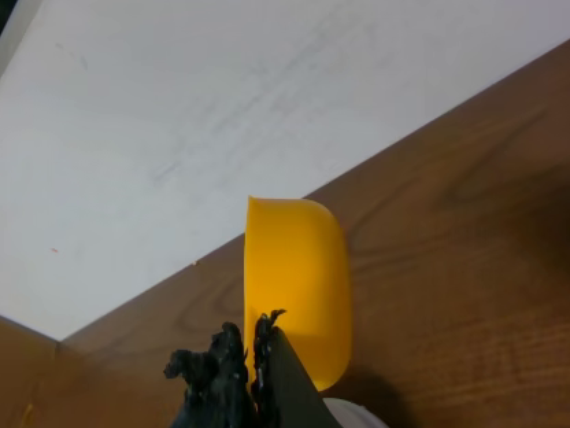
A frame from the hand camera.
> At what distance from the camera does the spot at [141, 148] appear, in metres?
Approximately 0.51 m.
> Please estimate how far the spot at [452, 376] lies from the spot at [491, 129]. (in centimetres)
22 cm
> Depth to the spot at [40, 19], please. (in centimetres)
That's 41 cm.
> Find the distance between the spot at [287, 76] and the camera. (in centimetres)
Close to 44 cm.
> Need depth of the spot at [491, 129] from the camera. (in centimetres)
That's 41 cm.
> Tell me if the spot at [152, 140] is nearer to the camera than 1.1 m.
Yes
